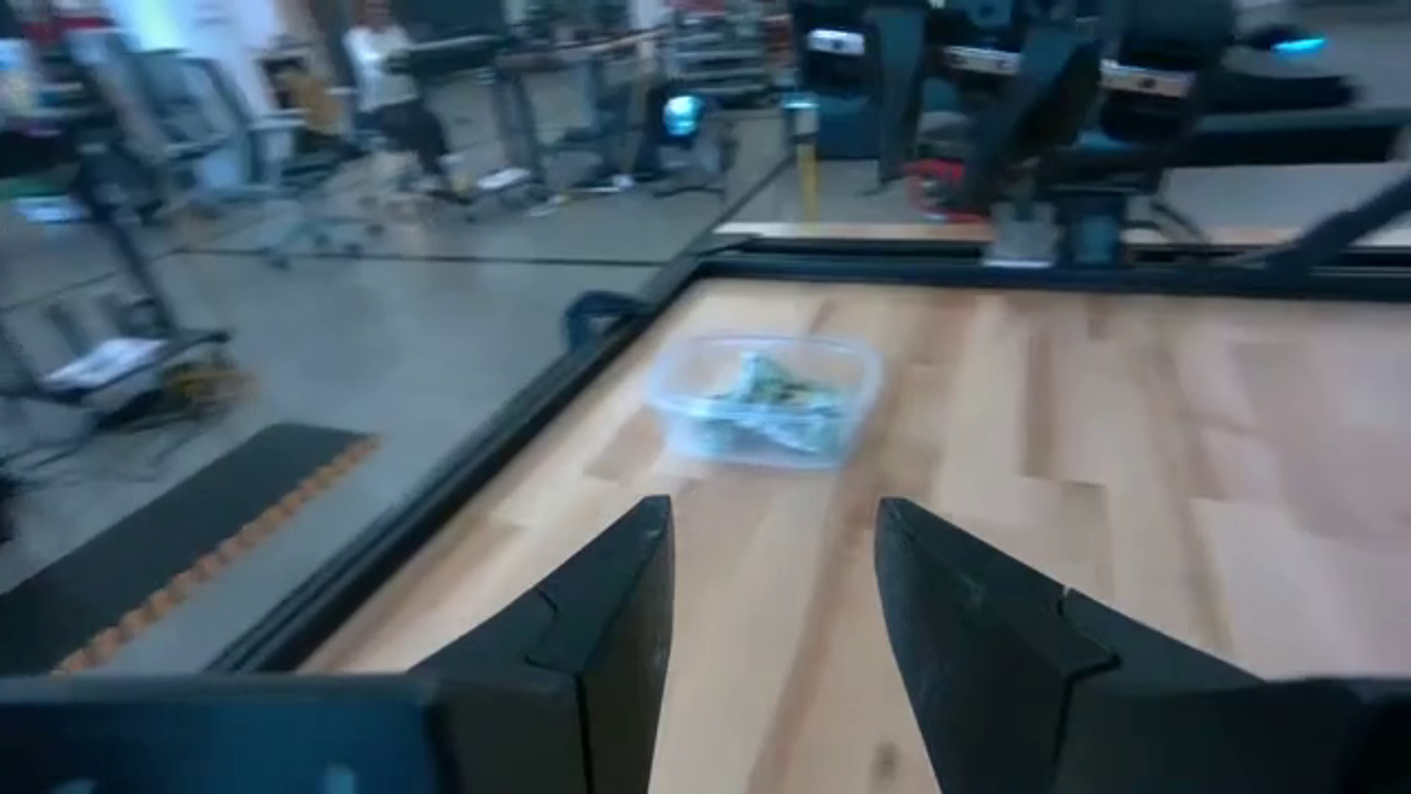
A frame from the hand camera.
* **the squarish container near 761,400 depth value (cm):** 44.1
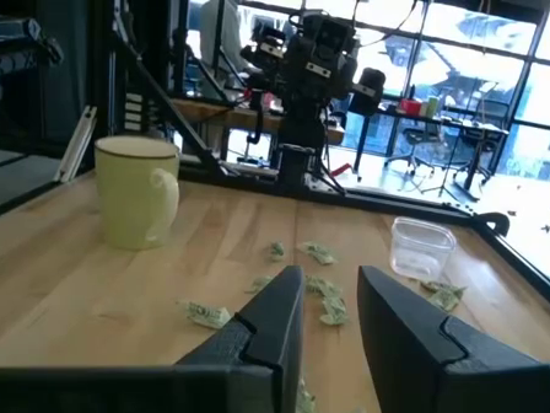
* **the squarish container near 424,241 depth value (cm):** 53.3
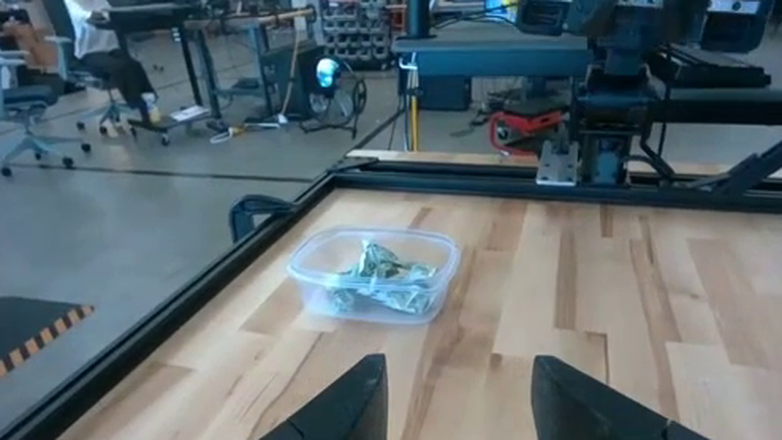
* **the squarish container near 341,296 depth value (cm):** 43.9
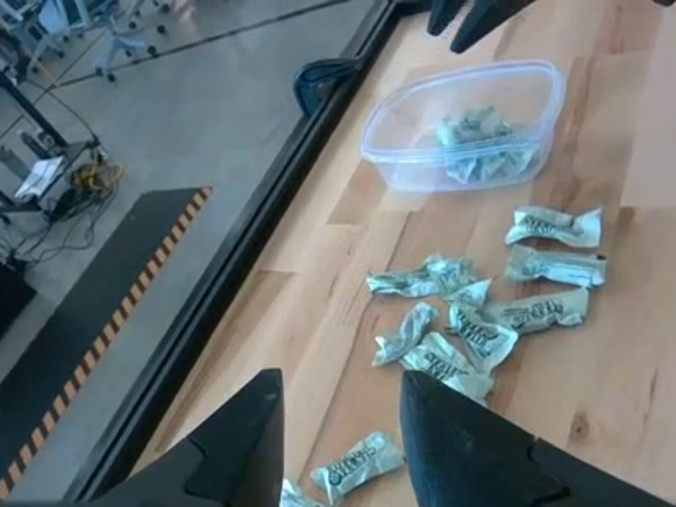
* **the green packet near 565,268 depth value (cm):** 30.9
